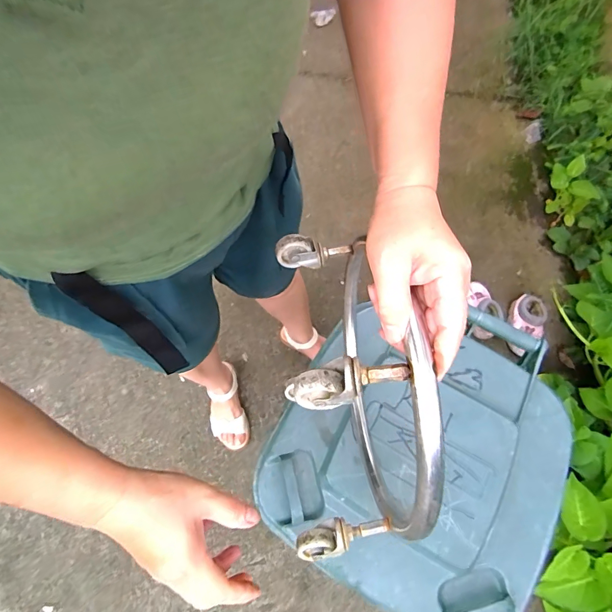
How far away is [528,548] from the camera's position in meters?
0.493

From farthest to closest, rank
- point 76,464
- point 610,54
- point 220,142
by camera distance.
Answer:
point 610,54 > point 76,464 > point 220,142

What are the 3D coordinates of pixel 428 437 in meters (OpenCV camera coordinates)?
(0.083, 0.089, 0.266)

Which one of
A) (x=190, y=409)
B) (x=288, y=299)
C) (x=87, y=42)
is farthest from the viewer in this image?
(x=190, y=409)

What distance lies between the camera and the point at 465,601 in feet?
1.575

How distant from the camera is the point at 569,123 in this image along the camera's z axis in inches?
53.28

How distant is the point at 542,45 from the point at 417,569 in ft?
5.958

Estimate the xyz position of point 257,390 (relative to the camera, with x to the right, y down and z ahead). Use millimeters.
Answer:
(-134, 235, 1094)

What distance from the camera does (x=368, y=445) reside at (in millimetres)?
490

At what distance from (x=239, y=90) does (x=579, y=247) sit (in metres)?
1.426

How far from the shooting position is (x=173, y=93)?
0.180 meters

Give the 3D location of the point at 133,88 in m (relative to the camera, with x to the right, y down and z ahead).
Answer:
(-0.076, -0.096, 0.171)

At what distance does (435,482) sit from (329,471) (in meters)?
0.272

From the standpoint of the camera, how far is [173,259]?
0.370 m

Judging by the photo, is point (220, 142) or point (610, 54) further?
point (610, 54)

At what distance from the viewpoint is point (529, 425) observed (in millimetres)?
559

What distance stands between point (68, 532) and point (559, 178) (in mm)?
1634

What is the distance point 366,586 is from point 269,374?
658 mm

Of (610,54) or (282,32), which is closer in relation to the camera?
(282,32)

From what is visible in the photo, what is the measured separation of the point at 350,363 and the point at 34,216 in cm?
19.5

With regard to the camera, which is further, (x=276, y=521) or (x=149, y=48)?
(x=276, y=521)

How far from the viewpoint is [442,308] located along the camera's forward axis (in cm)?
26.0

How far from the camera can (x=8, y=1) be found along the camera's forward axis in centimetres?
13.1
